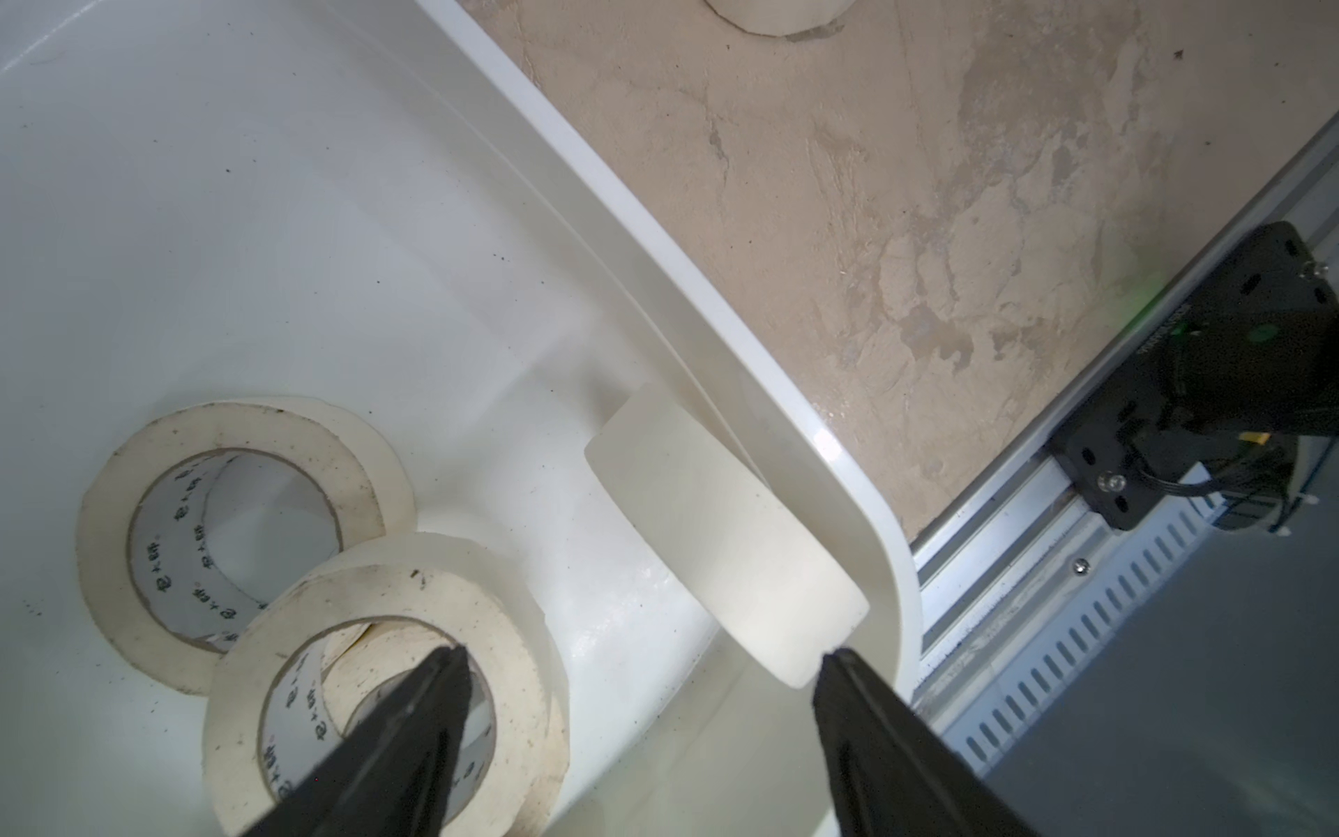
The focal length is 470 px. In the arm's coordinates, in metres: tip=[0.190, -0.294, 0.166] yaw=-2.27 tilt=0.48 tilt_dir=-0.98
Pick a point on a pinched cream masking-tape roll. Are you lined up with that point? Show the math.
Pinched cream masking-tape roll: pixel (169, 612)
Spot straight below the gripper: (609, 507)
Offset right in the picture: about -0.182 m
Offset up in the picture: about -0.029 m
Picture right, in the arm's axes = (cos(yaw), sin(yaw)) = (cos(-2.27), sin(-2.27)) = (-0.644, -0.765)
Picture up, in the arm's axes = (-sin(yaw), cos(yaw)) = (0.765, -0.644)
Move = offset right * picture right + offset up * picture up = -0.182 * (-0.644, -0.765) + (-0.029) * (0.765, -0.644) = (0.095, 0.158) m
Goal = tip + move = (0.190, -0.294) + (0.095, 0.158) = (0.285, -0.136) m
Distance to move = sqrt(0.095^2 + 0.158^2) = 0.184 m
Lined up (within 0.02 m)? 0.184 >= 0.02, so no
